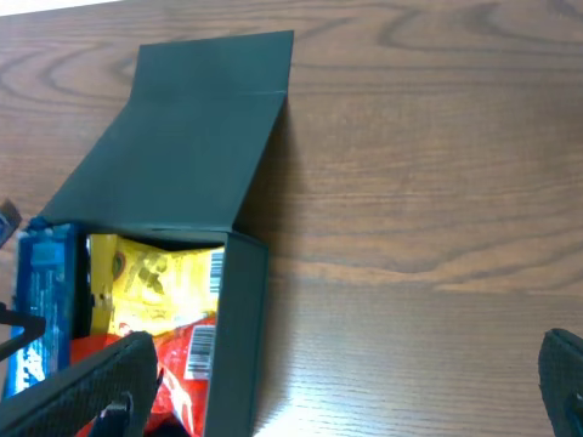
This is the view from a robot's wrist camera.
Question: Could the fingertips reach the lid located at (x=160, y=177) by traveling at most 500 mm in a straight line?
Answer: yes

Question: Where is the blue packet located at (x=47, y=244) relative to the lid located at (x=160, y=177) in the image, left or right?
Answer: left

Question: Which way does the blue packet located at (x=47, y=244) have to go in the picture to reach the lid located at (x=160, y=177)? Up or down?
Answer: up

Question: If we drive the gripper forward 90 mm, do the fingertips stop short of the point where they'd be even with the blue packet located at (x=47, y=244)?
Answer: yes

